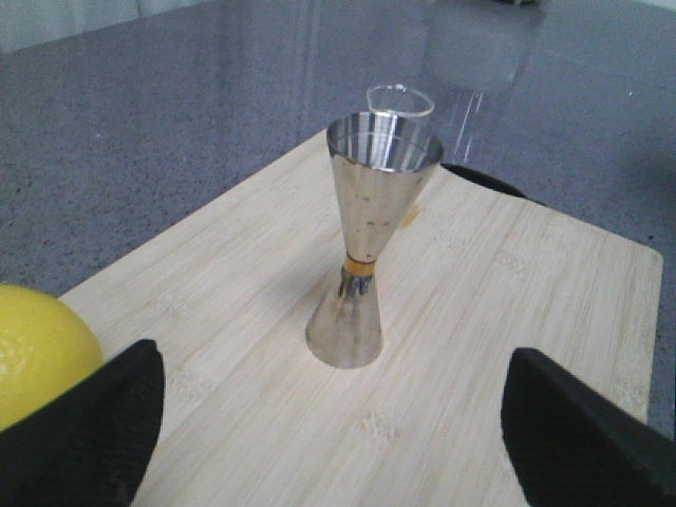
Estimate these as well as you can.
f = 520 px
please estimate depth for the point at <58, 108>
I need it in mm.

448 mm

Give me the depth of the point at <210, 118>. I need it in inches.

18.6 in

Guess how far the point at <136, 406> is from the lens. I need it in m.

0.093 m

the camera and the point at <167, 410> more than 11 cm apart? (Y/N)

Y

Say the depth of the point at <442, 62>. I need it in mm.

682 mm

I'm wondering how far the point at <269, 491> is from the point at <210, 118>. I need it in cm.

35.1 cm

